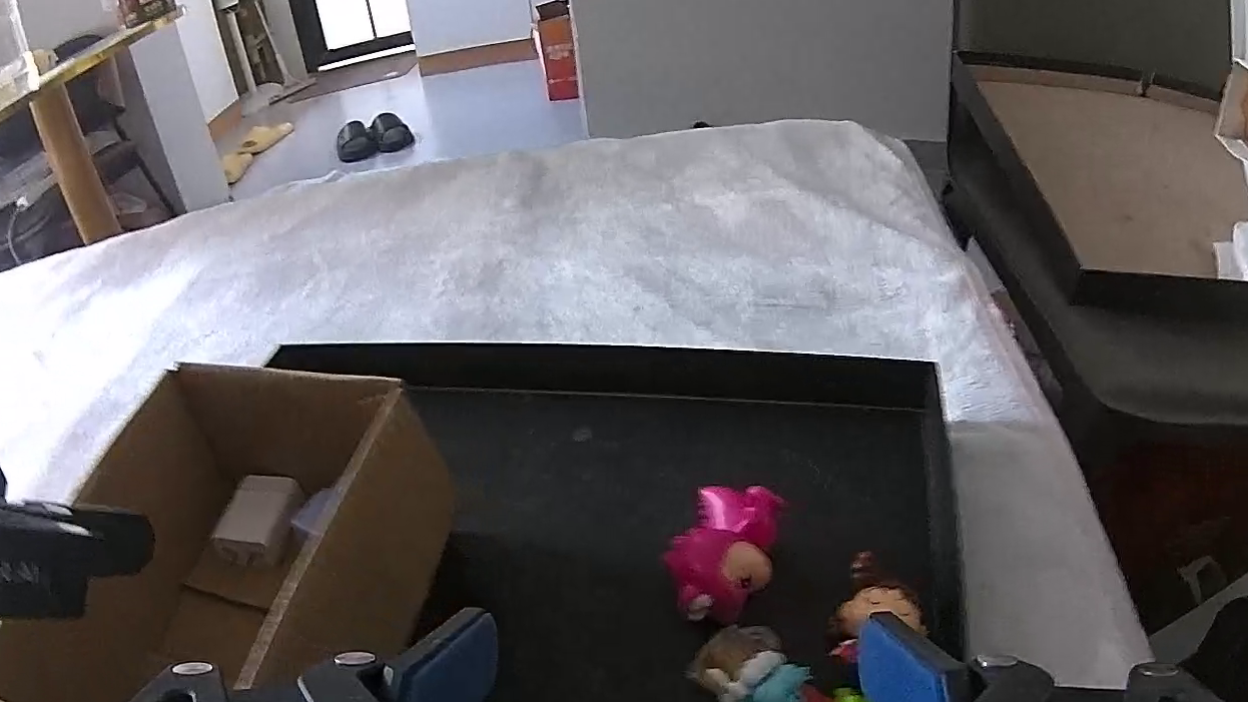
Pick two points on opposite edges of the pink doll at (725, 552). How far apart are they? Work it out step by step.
Actual size ≈ 4.3 cm
Opposite edges: (671, 543), (769, 560)
Size in pixels = √((769 - 671)² + (560 - 543)²) = 99 px
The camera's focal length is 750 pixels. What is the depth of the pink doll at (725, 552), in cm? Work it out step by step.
Distance from the camera = focal length · actual size / size in pixels = 750 · 4.3 / 99 = 32.6 cm
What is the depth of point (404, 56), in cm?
274.6
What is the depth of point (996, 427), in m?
0.385
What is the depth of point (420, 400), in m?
0.434
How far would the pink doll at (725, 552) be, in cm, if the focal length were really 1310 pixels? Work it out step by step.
Distance from the camera = focal length · actual size / size in pixels = 1310 · 4.3 / 99 = 56.9 cm
